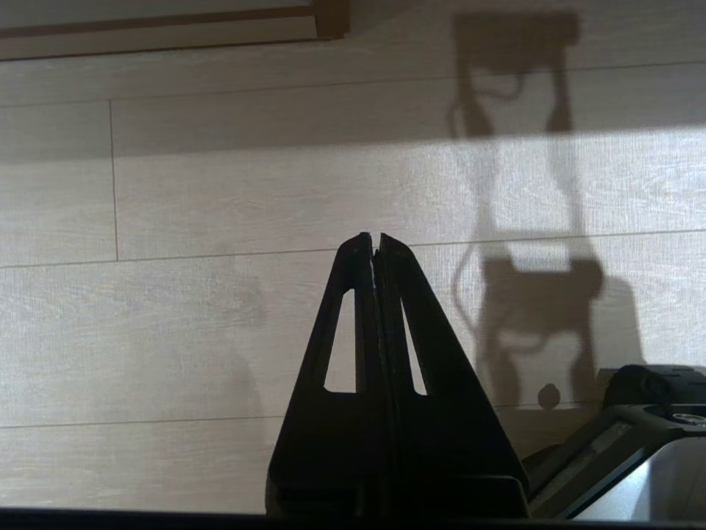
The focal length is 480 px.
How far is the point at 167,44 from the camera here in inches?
21.66

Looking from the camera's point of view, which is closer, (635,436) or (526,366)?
(635,436)

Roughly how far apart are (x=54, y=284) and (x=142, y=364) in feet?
0.479

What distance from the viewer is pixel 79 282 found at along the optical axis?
0.568 m

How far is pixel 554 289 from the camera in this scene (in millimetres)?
575

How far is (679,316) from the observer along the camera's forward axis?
57.6 cm

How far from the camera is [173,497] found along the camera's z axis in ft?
1.865

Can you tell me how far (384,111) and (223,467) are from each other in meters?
0.469

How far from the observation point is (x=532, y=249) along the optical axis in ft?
1.882

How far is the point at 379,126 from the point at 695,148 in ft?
1.214

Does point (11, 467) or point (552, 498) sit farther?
point (11, 467)

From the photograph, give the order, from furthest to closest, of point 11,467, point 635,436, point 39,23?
point 11,467 > point 39,23 > point 635,436

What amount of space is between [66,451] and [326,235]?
0.417m

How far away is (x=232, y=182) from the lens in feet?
1.867

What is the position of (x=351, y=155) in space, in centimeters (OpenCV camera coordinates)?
(-0.2, -13.0, 57.1)

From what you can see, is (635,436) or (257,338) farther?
(257,338)

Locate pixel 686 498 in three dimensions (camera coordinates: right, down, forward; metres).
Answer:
(0.227, 0.159, 0.331)

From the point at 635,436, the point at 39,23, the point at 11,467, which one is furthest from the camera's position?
the point at 11,467

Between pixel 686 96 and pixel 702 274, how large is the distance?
21.0 cm

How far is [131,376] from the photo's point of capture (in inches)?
22.39

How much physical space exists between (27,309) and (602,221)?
702 mm

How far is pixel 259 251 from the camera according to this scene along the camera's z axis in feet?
1.869

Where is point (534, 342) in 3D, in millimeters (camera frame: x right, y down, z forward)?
(214, 92, 575)
